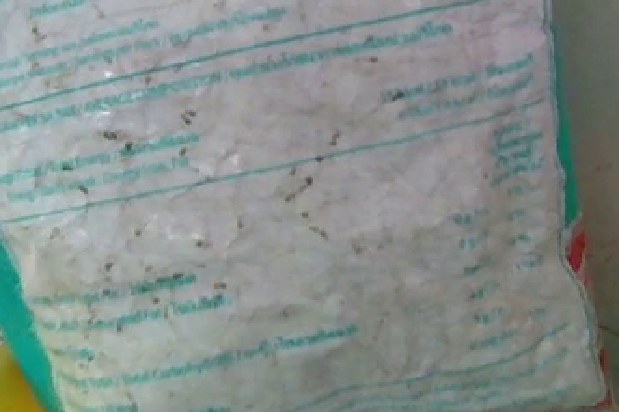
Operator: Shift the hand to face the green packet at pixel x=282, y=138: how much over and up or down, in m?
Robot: 0.007 m left; 0.041 m up
